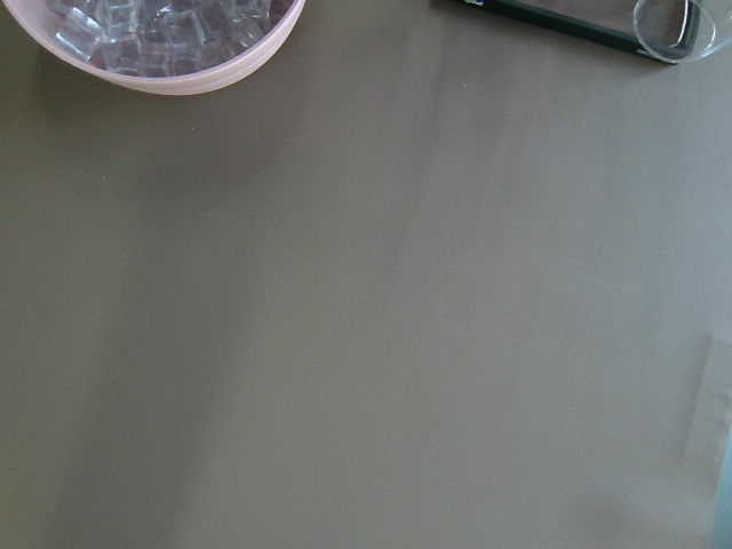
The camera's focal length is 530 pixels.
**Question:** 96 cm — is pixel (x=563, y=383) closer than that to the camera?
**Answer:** Yes.

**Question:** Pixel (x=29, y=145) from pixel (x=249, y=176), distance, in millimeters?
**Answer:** 162 mm.

